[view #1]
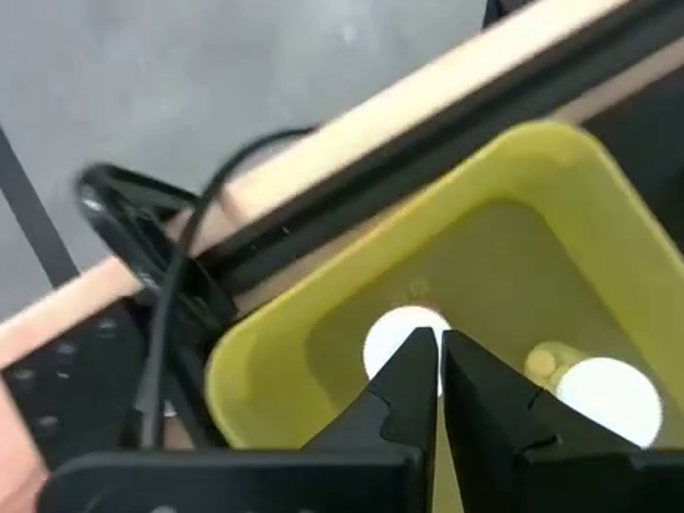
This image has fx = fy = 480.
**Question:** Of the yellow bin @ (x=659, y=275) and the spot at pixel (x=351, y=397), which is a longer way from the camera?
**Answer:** The spot at pixel (x=351, y=397)

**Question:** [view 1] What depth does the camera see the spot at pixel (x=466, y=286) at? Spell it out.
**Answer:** Eight inches

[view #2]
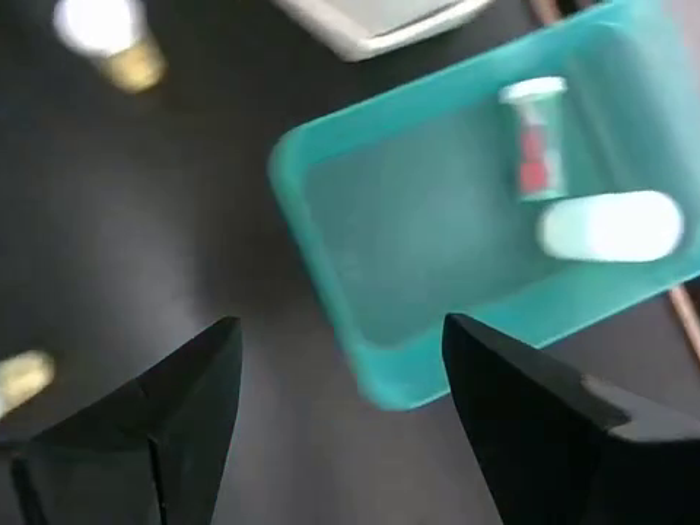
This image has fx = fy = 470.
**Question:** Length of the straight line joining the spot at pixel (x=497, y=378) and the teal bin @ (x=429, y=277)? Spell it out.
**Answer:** Seven inches

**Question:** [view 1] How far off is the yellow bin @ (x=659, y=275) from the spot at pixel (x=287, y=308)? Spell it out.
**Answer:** Four inches

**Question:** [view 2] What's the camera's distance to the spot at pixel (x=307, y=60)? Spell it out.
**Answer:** Ten inches

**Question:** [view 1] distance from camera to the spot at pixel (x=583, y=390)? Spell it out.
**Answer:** Five inches

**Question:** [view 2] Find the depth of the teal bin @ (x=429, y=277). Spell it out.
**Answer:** Ten inches

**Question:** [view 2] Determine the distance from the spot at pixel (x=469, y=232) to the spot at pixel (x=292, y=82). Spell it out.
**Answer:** Five inches

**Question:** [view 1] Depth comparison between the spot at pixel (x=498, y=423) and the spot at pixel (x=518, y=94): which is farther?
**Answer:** The spot at pixel (x=518, y=94)

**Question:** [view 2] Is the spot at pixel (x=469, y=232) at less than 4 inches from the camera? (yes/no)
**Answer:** No

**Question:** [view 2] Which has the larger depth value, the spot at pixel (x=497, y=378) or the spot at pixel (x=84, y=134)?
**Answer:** The spot at pixel (x=84, y=134)

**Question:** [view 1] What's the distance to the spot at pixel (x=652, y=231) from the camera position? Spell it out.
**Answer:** Five inches

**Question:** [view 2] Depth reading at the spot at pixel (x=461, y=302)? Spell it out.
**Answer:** Eleven inches

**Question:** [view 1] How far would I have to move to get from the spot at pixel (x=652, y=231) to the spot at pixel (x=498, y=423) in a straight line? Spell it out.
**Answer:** Four inches

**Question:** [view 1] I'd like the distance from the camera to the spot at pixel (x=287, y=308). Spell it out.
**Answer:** Six inches

